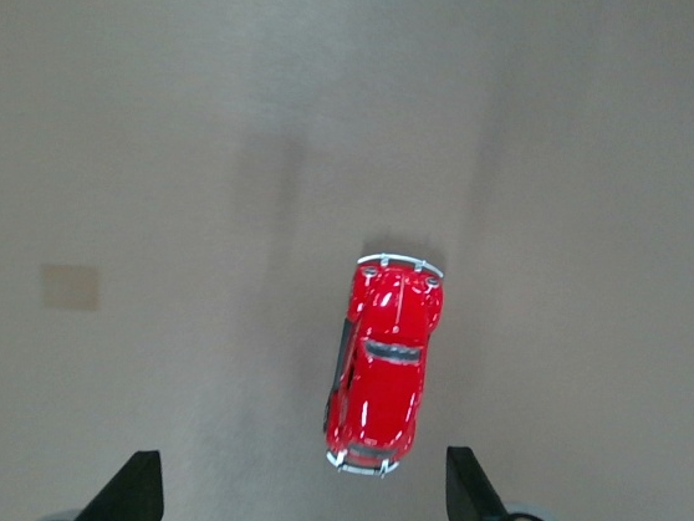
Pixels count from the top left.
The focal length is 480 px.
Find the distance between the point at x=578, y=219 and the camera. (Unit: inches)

10.0 inches.

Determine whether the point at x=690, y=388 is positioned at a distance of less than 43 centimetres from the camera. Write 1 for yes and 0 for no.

1

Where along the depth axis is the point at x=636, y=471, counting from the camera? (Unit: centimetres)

27.4 centimetres.

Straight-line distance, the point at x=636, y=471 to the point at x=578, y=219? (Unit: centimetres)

15.1 centimetres.

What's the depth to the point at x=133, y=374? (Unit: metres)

0.251 metres.

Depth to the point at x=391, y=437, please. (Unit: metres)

0.230 metres.

